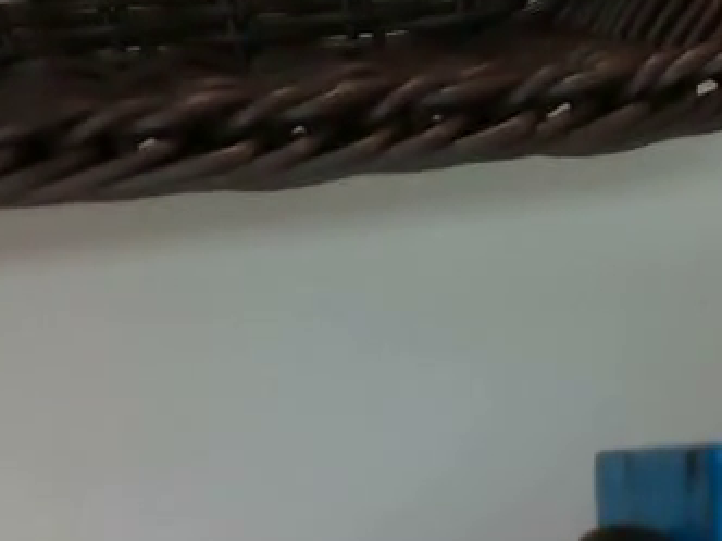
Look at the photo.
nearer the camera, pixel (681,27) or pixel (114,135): Pixel (114,135).
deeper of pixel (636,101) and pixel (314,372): Pixel (314,372).
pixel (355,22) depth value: 36 cm.
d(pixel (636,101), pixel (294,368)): 13 cm.
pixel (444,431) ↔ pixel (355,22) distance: 11 cm.
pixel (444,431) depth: 34 cm.
